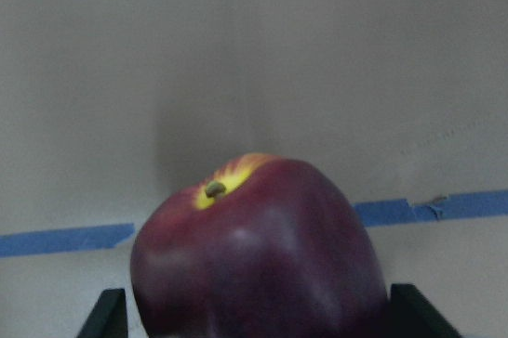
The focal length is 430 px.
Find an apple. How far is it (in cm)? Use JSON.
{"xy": [259, 261], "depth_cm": 12.3}
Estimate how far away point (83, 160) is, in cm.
18.1
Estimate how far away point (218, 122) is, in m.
0.17
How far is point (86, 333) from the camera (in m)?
0.12
